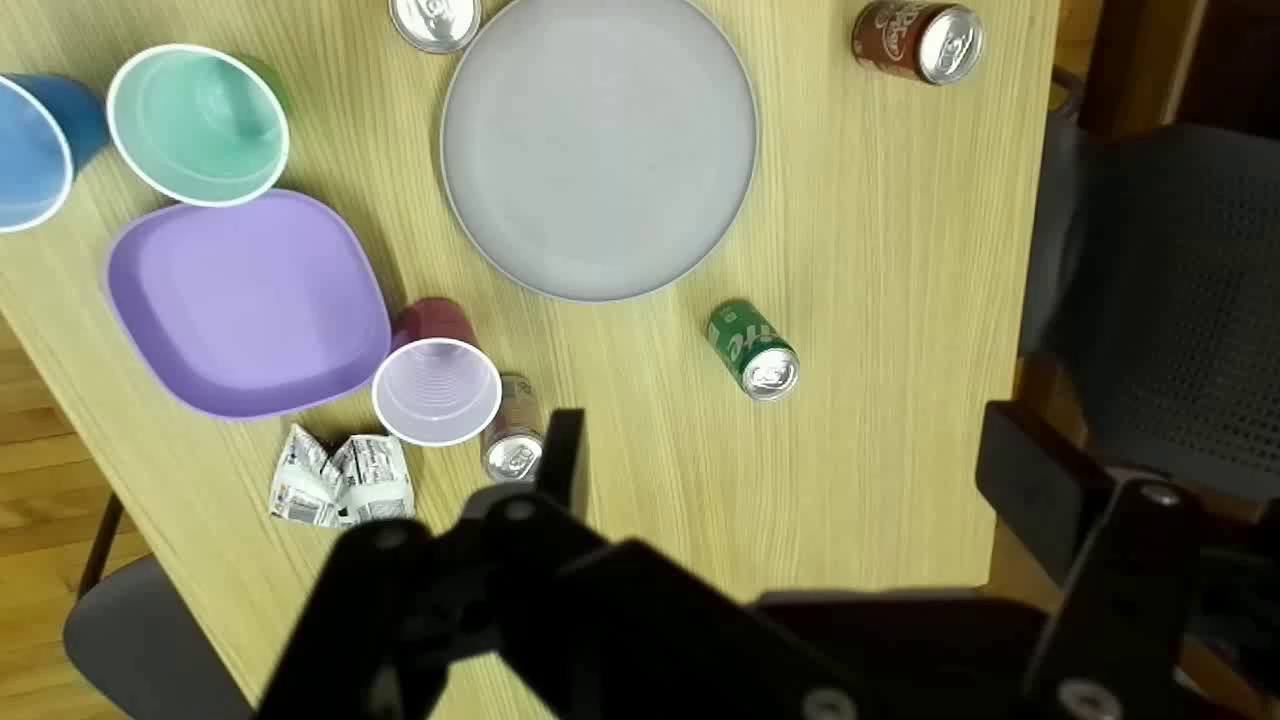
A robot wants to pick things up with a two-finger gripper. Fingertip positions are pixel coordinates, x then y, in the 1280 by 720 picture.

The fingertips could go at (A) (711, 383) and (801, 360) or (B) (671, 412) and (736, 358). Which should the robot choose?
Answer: A

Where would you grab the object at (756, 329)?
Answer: [[724, 384], [789, 330]]

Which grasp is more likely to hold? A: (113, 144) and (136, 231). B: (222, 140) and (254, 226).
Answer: B

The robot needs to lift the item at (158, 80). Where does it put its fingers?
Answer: [[218, 78], [271, 48]]

